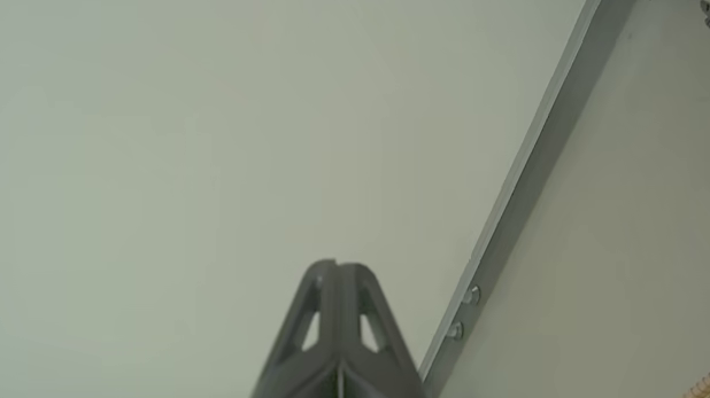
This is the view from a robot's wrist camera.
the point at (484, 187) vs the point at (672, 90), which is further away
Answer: The point at (484, 187).
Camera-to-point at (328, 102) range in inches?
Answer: About 30.3 inches.
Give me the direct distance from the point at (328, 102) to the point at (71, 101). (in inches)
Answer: About 13.2 inches.
